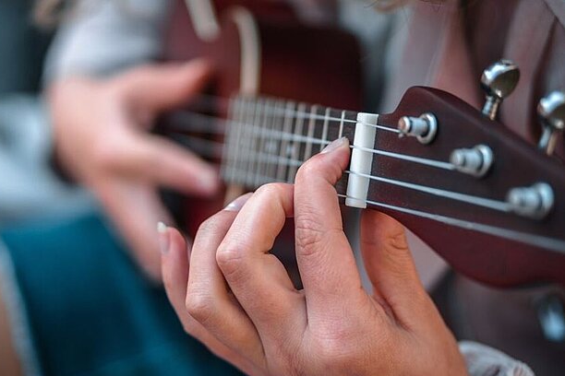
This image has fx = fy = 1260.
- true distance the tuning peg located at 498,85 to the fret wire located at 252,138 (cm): 21
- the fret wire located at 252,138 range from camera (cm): 63
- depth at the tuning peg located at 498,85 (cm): 44
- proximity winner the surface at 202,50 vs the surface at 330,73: surface at 330,73
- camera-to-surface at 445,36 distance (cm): 49
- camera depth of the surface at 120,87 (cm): 85
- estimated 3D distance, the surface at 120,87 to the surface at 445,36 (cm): 40
